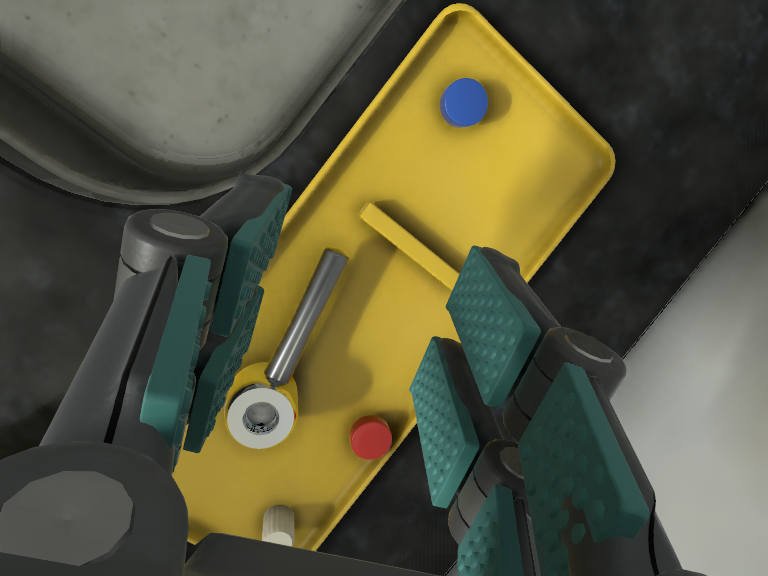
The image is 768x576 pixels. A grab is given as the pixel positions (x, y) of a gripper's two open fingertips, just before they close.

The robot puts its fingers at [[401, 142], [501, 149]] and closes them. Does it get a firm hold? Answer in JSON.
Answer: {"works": false, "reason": "slips"}

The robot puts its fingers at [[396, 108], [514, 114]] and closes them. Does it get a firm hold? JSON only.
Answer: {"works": true}

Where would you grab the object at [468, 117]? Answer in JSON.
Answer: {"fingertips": [[441, 57], [472, 151]]}

